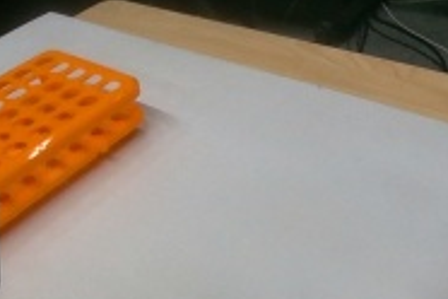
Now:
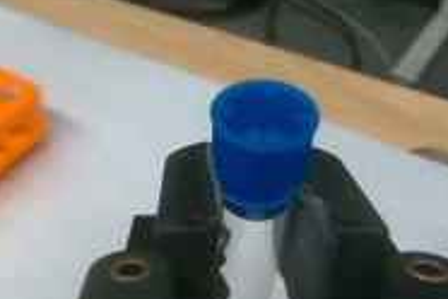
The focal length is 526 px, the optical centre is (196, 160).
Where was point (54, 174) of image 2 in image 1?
[149, 156]
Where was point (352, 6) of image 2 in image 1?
[445, 33]
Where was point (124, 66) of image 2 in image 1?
[212, 69]
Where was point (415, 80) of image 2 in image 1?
out of view
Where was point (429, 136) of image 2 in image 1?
out of view
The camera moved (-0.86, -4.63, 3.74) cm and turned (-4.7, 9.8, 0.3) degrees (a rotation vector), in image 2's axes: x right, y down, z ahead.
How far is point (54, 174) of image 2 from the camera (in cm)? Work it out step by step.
Same point in image 1: (149, 156)
Lens distortion: small
Without the rotation = (149, 156) rotated by (4.7, -9.8, -0.3) degrees = (55, 112)
Parallax in y = 112 − 174 = -62 px
Pixels from centre = 112 − 160 = -48 px
Depth = (focal length × move down − pixels from centre × move ahead) / parallax = (526 × (-4.63) − (-48) × 3.74) / (-62) = (-2435.38 − (-179.52)) / (-62) = -2255.86 / (-62) = 36.4 cm
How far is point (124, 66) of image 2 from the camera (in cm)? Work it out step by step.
Same point in image 1: (212, 69)
Lens distortion: small
Without the rotation = (212, 69) rotated by (4.7, -9.8, -0.3) degrees = (120, 23)
Parallax in y = 23 − 66 = -43 px
Pixels from centre = 23 − 160 = -137 px
Depth = (focal length × move down − pixels from centre × move ahead) / parallax = (526 × (-4.63) − (-137) × 3.74) / (-43) = (-2435.38 − (-512.38)) / (-43) = -1923 / (-43) = 44.7 cm
